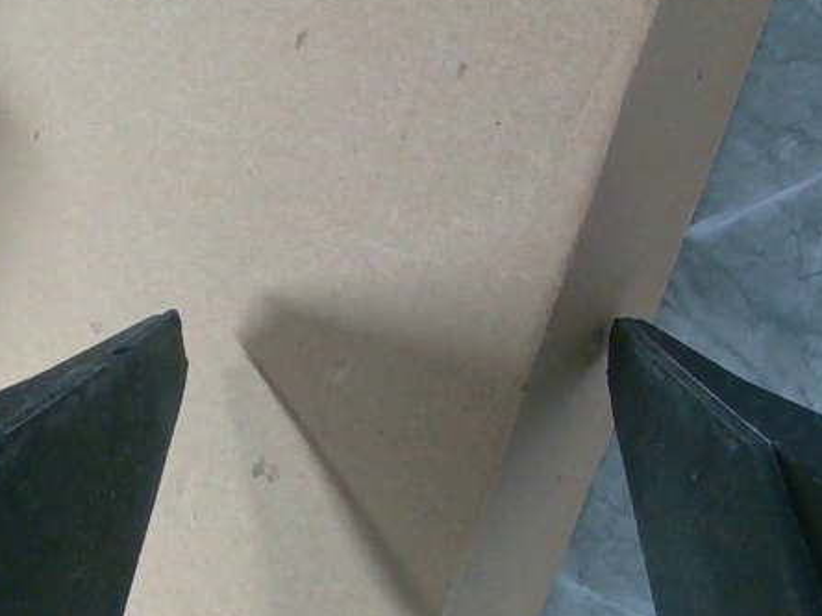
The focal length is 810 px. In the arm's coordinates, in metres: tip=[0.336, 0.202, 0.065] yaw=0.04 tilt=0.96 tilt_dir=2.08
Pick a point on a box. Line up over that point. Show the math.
Box: pixel (345, 71)
Spot straight below the gripper: (396, 335)
Error right in the image: about -0.001 m
Error up in the image: about 0.047 m
Image right, in the arm's axes = (cos(yaw), sin(yaw)) = (cos(0.04), sin(0.04)) = (0.999, 0.040)
Image up, in the arm's axes = (-sin(yaw), cos(yaw)) = (-0.040, 0.999)
Move = error right * image right + error up * image up = -0.001 * (0.999, 0.040) + 0.047 * (-0.040, 0.999) = (-0.003, 0.047) m
Goal = tip + move = (0.336, 0.202) + (-0.003, 0.047) = (0.333, 0.249) m
Distance to move = sqrt((-0.003)^2 + 0.047^2) = 0.047 m
Lined up before the move (within 0.02 m)? 0.047 >= 0.02, so no
